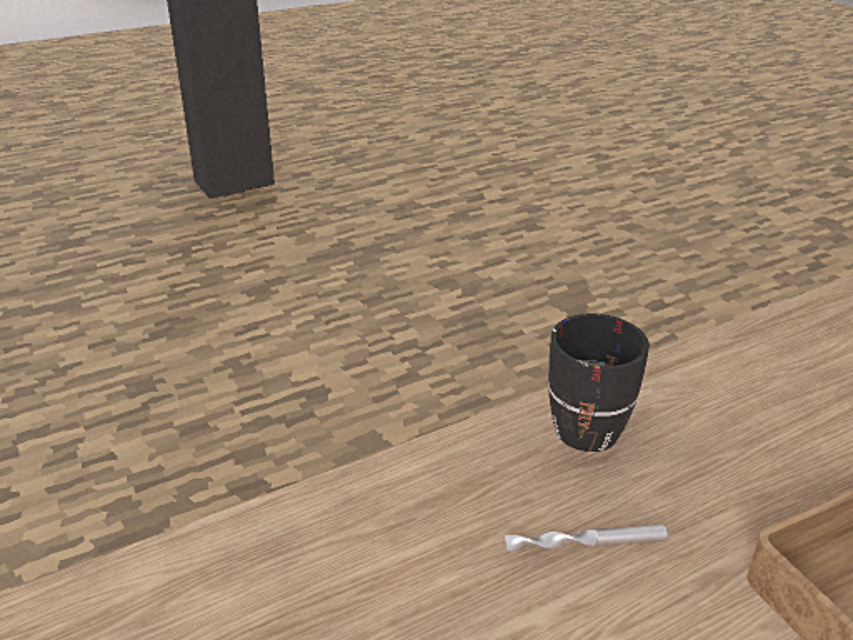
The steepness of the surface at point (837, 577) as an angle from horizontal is 0 degrees.
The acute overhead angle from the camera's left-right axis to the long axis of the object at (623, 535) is 6 degrees.
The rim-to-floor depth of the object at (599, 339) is 0.086 m.
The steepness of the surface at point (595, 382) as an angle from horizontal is 89 degrees.
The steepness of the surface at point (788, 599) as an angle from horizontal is 90 degrees.
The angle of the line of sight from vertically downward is 57 degrees.
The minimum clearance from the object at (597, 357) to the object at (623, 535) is 0.081 m.
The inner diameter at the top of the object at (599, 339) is 0.065 m.
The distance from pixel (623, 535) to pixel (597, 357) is 0.156 m.
